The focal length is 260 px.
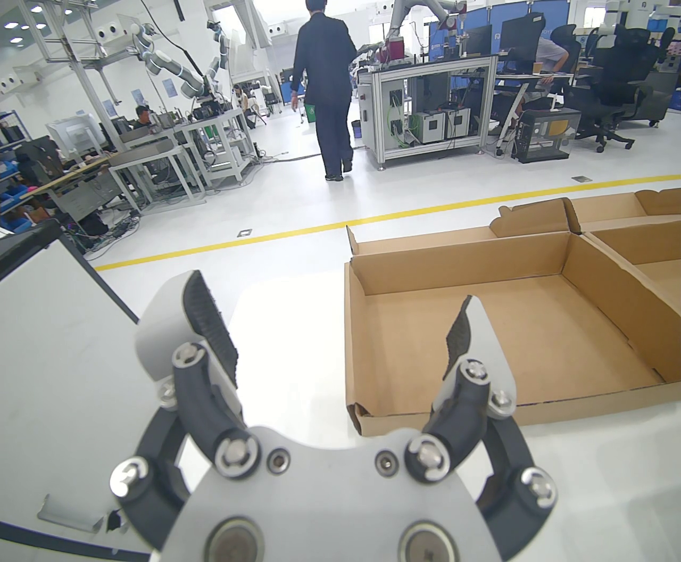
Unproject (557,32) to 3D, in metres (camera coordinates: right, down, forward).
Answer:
(2.200, -2.457, 2.128)

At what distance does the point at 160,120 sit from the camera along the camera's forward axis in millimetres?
3162

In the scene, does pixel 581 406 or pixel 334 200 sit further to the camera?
pixel 334 200

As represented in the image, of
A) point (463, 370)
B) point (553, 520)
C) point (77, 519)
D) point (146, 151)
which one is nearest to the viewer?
point (463, 370)

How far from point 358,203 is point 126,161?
2.90 m

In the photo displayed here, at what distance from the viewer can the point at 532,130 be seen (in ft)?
7.65

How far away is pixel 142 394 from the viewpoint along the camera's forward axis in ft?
1.62

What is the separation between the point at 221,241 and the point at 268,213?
55.3 cm

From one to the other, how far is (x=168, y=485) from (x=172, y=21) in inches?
257.59

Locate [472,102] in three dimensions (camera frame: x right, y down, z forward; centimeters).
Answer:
(159.9, -206.8, 277.3)

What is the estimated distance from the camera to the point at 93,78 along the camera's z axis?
119.35 inches

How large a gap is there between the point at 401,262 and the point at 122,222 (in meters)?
3.92

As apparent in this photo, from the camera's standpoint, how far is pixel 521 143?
247.0 cm

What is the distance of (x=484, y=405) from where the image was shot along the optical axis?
7.3 cm

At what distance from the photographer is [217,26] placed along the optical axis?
9.598ft

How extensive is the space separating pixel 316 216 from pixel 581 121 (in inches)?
126.16

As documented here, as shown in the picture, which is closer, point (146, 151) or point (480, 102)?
point (480, 102)

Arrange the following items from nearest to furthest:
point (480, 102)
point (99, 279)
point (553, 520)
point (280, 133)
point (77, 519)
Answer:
point (553, 520)
point (77, 519)
point (99, 279)
point (480, 102)
point (280, 133)

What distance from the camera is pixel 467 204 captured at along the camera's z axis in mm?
2031

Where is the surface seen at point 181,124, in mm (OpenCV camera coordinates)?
(-1898, -2017, 3078)

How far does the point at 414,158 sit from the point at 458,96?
0.94 metres

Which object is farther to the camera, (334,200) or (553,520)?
(334,200)

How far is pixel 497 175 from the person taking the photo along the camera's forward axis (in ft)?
7.67
